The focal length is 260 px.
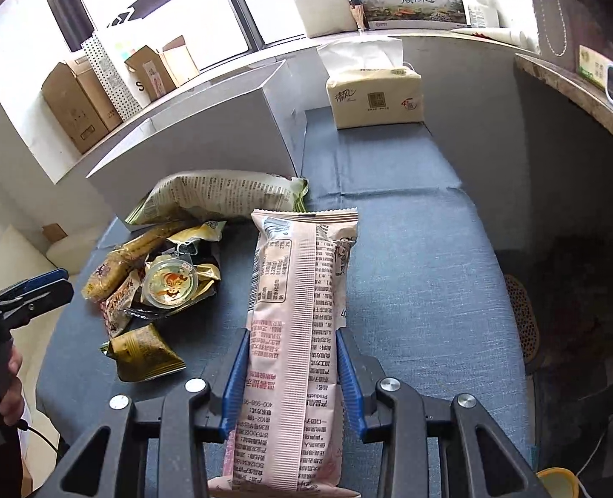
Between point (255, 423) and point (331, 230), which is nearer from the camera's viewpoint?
point (255, 423)

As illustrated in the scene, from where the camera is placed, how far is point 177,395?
62 mm

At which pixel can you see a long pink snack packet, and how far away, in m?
(299, 314), 0.110 m

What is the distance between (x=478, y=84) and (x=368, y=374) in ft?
1.81

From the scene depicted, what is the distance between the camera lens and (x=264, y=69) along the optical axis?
1.129 feet

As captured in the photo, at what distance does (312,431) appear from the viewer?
0.08 metres

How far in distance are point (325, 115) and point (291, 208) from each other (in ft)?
0.93

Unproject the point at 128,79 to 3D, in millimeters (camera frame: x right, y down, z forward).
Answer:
(-593, -607, 604)

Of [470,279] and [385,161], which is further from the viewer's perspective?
[385,161]

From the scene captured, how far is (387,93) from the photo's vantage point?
0.30 m

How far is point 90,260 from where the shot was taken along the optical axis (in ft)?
1.14

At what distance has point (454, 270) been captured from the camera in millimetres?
172

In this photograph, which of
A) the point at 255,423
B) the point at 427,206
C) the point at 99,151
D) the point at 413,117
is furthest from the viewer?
the point at 99,151

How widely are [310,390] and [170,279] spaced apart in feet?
0.51

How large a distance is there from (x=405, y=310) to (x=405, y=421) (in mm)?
114

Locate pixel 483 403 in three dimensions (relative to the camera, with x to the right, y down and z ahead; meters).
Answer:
(0.107, 0.088, 0.108)

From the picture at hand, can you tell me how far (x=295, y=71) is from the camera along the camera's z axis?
1.318 ft

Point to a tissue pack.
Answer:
(373, 95)

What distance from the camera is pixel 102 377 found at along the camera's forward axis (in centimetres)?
18.4
